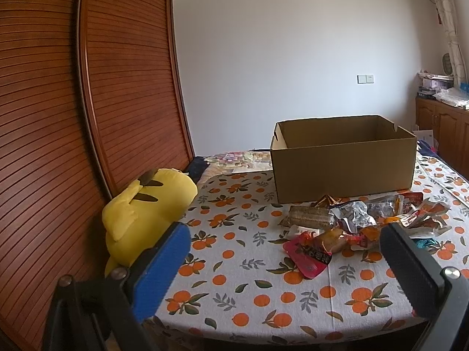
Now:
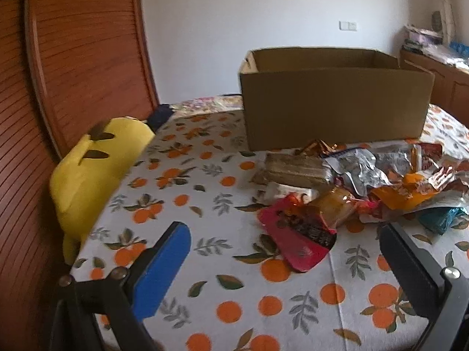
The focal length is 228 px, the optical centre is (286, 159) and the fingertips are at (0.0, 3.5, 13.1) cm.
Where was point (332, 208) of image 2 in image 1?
[330, 240]
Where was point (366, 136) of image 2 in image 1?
[364, 191]
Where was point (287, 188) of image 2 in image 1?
[303, 229]
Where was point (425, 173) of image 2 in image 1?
[403, 216]
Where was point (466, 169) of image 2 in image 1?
[437, 210]
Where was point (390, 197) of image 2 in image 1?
[371, 233]
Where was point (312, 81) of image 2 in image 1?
[322, 154]
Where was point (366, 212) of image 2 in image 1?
[355, 243]
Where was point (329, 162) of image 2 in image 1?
[333, 211]
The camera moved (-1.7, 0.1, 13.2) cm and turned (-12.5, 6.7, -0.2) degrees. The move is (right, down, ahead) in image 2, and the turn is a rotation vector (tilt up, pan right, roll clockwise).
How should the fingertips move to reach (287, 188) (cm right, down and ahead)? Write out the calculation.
Same point in image 1: (303, 229)
Lens distortion: too large to triangulate
Depth by eye ≈ 25.4 cm
Right of the camera = (x - centre x) × depth / focal length = (287 - 286) × 25.4 / 228 = 0.1 cm
Down from the camera = (y - centre y) × depth / focal length = (188 - 159) × 25.4 / 228 = 3.2 cm
From the fingertips = (right, down, depth) - fingertips = (0.1, 3.2, 25.4) - (0.0, 3.5, 13.1) = (0.1, -0.3, 12.3) cm
Would closing now pinch that exact spot? no
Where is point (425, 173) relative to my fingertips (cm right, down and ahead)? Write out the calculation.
Same point in image 1: (403, 216)
Lens distortion: significant, but it mostly cancels in the depth
With the camera's turn undone = (403, 216) rotated by (12.5, -6.7, 0.2) degrees = (368, 164)
Shift in x = 368 - 425 = -57 px
Pixels from centre = 368 - 286 = 82 px
Depth = (focal length × move right - pixels from centre × move ahead) / shift = (228 × (-1.7) - 82 × 13.2) / (-57) = (-387.6 - 1082.4) / (-57) = -1470 / (-57) = 25.8 cm
Right of the camera ≈ 18.2 cm
Down from the camera ≈ 1.8 cm
From the fingertips = (right, down, depth) - fingertips = (18.2, 1.8, 25.8) - (0.0, 3.5, 13.1) = (18.2, -1.7, 12.7) cm
Would closing now pinch that exact spot? no
